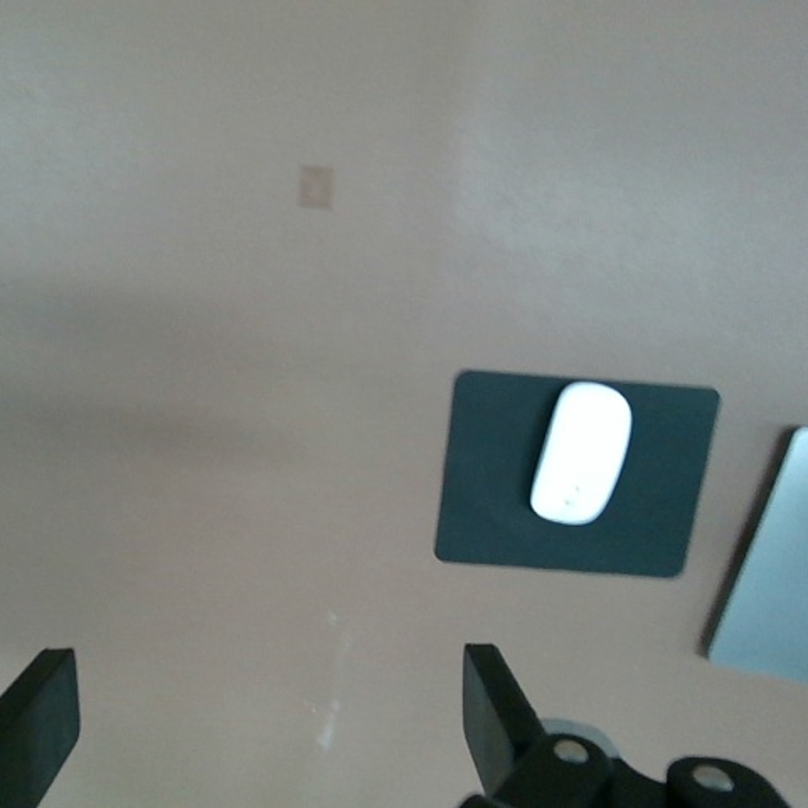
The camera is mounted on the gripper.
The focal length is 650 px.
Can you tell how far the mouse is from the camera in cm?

50.1

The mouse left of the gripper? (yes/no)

no

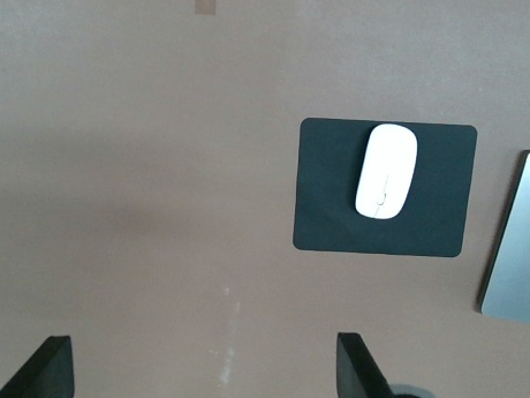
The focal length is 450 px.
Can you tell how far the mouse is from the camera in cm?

51.8

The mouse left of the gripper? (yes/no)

no

